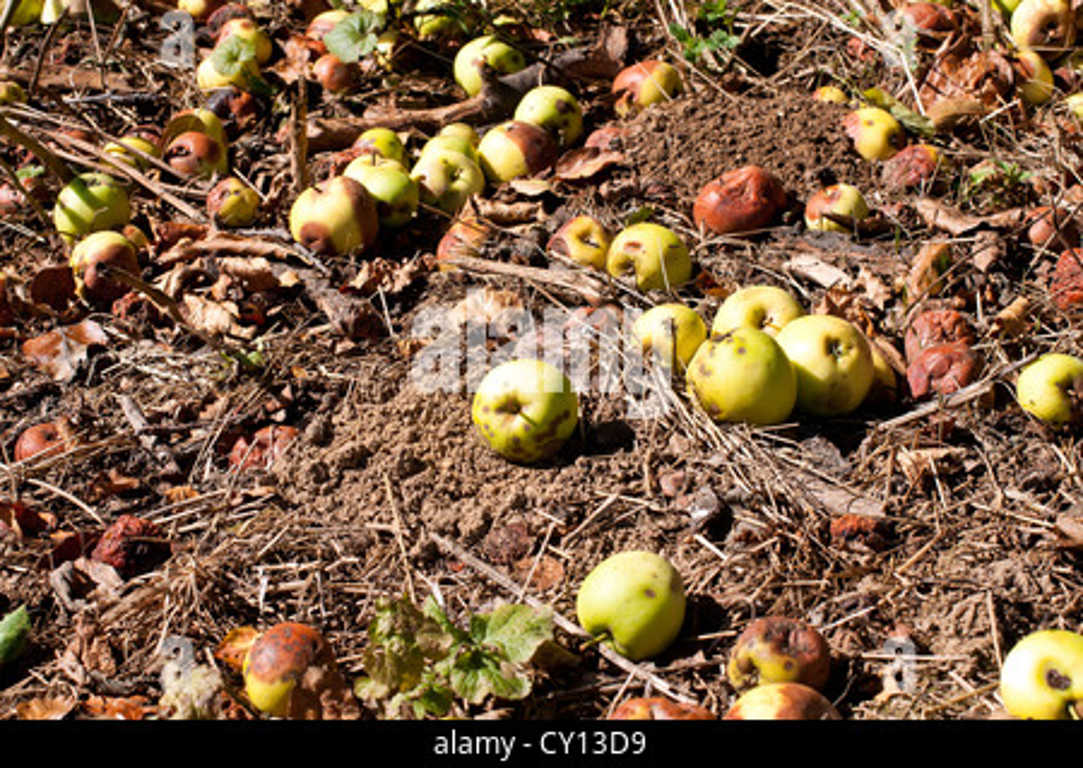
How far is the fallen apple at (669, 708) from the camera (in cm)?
252.5
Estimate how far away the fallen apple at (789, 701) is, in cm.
248.6
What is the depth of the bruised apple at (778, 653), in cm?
267.4
